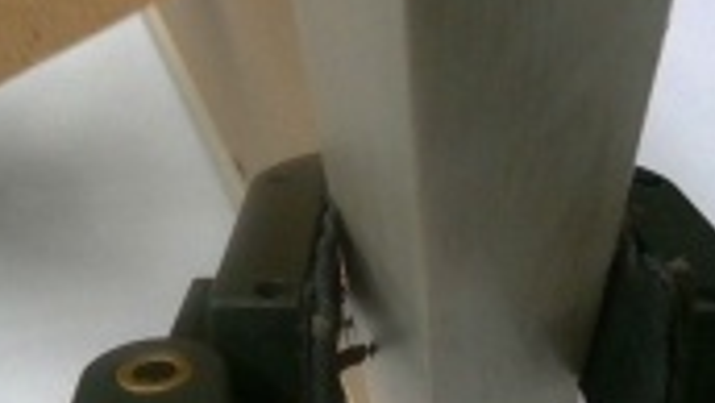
(1) Which one is closer to the lens, the point at (110, 114) or the point at (530, 218), in this image?
Solution: point at (530, 218)
(2) What is the true 3D distance from the point at (592, 172) to the point at (126, 375) (centimeters)?
Solution: 4.0
(3) Find the distance between the point at (442, 330) and the point at (110, 114). Measure in centimeters.
Solution: 23.2
(4) Would you say the point at (442, 330) or the point at (101, 305) is farther from the camera?
Solution: point at (101, 305)
(5) The point at (197, 176) or the point at (592, 172): which one is nearer the camera?
Solution: point at (592, 172)
(6) How far apart are the point at (530, 218) and the point at (197, 176) in real space, point to point (centimeters)?
Solution: 20.8
